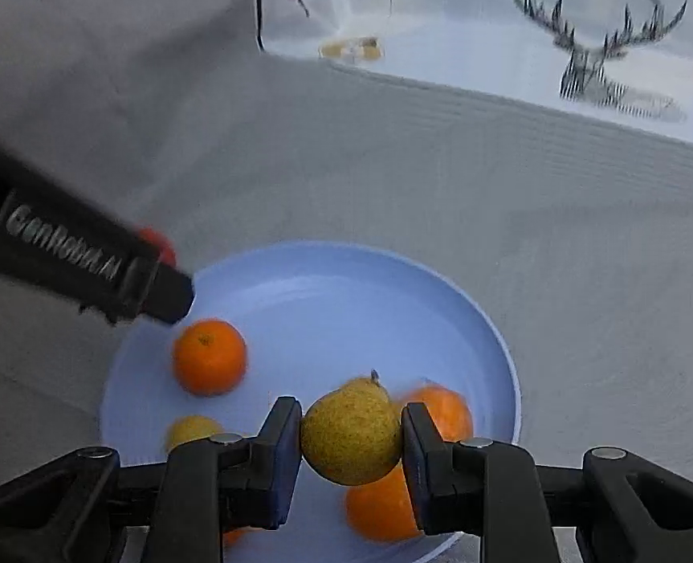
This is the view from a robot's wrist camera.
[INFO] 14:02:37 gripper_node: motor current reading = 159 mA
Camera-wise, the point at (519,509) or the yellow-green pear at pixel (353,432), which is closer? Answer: The point at (519,509).
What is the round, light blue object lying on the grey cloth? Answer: It is a plate.
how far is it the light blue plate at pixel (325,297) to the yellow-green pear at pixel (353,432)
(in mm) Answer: 208 millimetres.
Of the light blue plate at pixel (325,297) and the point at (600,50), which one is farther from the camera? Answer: The point at (600,50).
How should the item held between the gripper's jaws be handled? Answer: It should be held with gentle, even pressure so that its skin is not bruised.
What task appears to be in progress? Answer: Picking or placing fruit at a plate.
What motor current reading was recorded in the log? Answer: The recorded motor current was 159 mA.
